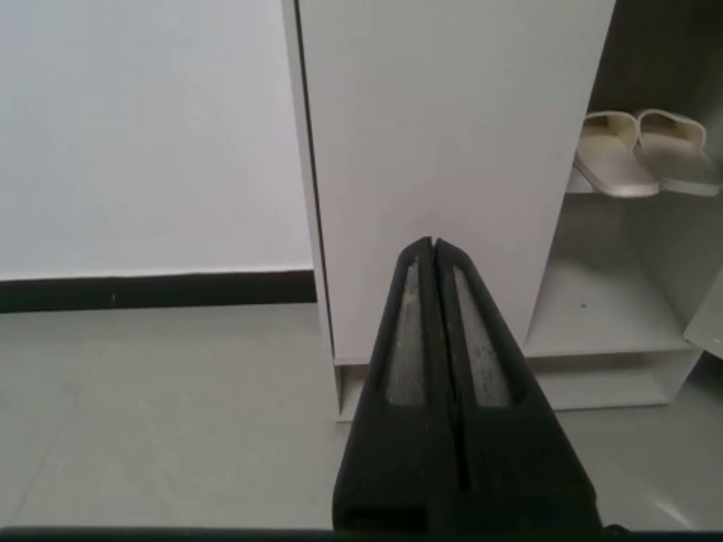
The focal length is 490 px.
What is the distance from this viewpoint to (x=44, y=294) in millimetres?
1010

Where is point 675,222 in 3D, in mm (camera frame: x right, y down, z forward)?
(505, -79, 756)

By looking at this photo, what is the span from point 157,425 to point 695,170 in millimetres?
895

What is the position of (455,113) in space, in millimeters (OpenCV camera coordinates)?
(92, -153, 475)

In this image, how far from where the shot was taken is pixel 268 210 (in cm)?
90.6

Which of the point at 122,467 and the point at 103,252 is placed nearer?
the point at 122,467

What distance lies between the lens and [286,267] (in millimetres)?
986

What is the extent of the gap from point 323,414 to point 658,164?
2.079 feet

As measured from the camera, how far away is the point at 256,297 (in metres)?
1.019

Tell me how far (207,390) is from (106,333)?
0.267m

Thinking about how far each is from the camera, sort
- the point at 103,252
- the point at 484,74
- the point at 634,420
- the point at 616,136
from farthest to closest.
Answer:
the point at 103,252 → the point at 634,420 → the point at 616,136 → the point at 484,74

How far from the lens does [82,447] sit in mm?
819

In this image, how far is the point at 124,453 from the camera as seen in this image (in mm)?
808

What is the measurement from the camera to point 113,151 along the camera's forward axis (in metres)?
0.833

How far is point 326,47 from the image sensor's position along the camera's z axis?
16.97 inches

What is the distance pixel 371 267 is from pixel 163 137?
1.483 ft

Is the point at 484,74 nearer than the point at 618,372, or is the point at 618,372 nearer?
the point at 484,74

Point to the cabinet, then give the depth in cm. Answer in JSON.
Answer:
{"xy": [439, 122], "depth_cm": 48.0}
